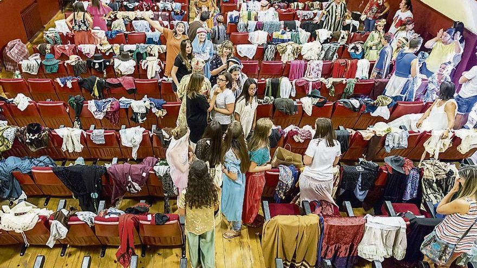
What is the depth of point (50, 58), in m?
6.980
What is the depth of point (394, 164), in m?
4.723
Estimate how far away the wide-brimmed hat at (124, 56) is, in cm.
698.0
